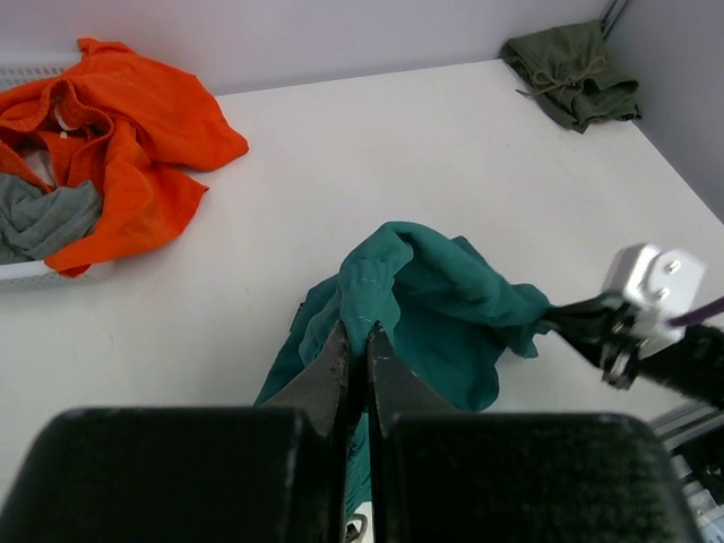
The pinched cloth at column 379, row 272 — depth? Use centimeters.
16.0
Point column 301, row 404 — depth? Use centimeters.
8.1
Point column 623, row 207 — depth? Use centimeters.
73.4
